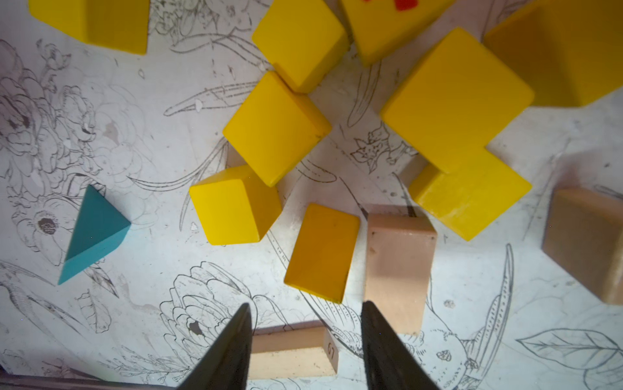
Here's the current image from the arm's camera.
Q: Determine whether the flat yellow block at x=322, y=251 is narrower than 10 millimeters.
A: no
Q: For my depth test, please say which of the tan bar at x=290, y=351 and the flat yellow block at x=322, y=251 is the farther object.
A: My answer is the tan bar.
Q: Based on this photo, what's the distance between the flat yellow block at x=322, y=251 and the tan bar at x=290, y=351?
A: Somewhere around 8.1 centimeters.
